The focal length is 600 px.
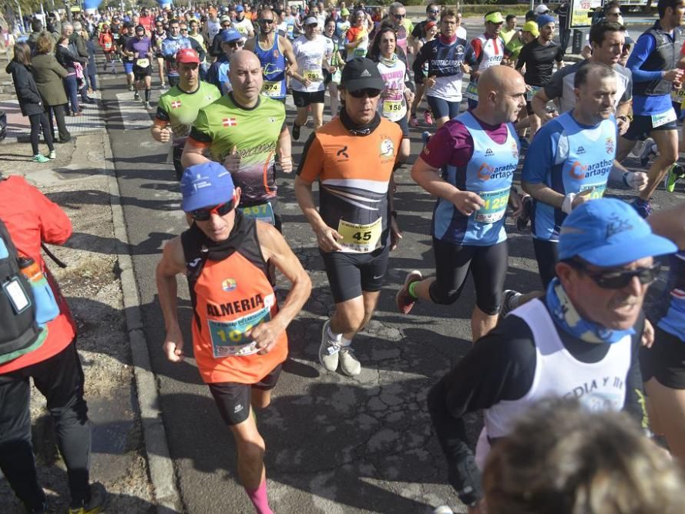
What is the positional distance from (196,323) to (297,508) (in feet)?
3.85

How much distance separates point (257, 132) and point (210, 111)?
0.39m

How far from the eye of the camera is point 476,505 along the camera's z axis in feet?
6.82

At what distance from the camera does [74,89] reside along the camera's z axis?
1365cm

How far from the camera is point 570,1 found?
1484cm

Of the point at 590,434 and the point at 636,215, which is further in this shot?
the point at 636,215

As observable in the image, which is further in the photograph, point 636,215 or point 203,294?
point 203,294

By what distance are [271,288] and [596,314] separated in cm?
165

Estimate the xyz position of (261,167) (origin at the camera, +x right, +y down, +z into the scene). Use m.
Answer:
(-0.64, -0.71, 4.78)

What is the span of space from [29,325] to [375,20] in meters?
19.3

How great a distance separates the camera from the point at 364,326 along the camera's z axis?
479cm

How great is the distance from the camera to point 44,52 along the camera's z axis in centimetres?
1028

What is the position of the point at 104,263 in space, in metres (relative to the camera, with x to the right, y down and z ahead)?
(-2.55, 0.07, 6.44)

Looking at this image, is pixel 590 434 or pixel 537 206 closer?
pixel 590 434

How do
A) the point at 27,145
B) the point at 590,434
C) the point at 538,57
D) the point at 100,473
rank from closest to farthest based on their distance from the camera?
the point at 590,434 < the point at 100,473 < the point at 538,57 < the point at 27,145

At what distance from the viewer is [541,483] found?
3.64 feet

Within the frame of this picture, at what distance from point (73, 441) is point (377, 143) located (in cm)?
251

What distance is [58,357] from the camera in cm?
295

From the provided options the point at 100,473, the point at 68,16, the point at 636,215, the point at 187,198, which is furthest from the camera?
the point at 68,16

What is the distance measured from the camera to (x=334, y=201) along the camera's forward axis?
13.3 feet

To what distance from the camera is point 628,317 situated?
6.24 ft

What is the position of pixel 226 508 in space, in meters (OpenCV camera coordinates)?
(-0.64, 1.38, 3.32)

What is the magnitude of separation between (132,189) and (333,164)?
5769 mm
